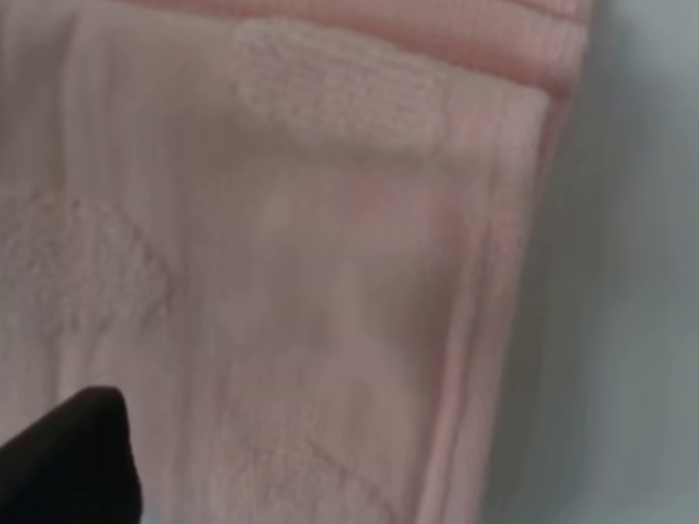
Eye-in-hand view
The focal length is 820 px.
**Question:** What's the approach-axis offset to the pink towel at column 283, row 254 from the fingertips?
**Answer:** 1.6 inches.

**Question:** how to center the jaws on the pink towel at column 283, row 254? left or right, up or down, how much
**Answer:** Left by 1.1 inches, then up by 0.2 inches.

